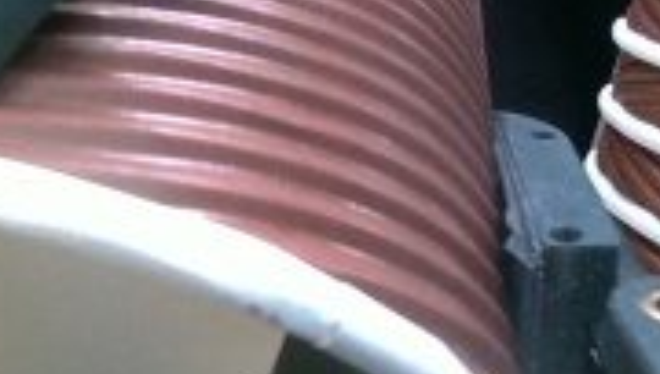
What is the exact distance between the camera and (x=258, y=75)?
0.068 metres

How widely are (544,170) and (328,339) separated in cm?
4.2

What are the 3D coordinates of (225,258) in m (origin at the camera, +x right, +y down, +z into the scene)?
(-0.007, 0.005, 0.059)

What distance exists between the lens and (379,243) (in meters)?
0.066

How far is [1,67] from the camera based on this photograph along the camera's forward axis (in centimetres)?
6.2

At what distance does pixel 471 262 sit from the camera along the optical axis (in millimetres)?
75

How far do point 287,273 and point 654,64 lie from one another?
0.102 m

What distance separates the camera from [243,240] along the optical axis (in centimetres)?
6.0

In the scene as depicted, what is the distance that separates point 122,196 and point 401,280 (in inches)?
0.90

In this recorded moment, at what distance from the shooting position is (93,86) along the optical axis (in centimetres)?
6.3

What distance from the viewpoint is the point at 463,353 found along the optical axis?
68 millimetres

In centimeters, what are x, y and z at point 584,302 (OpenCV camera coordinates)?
(2.5, 1.1, 7.6)

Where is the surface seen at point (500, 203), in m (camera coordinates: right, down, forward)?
(0.019, 0.002, 0.087)

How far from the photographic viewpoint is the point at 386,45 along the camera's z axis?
0.265 ft

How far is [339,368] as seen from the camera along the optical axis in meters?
0.068

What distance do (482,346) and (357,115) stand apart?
23 mm

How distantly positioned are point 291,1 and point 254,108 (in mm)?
15
